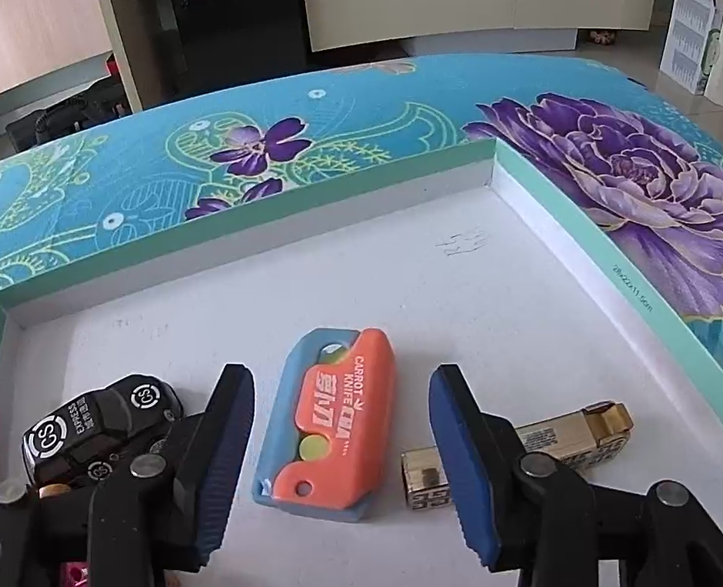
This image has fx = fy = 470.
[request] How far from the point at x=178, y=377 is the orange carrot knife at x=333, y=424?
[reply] 7.9 cm
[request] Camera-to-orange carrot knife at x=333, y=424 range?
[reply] 15.1 cm
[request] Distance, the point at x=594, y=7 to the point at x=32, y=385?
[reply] 173.9 cm
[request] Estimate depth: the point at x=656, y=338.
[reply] 16.9 cm
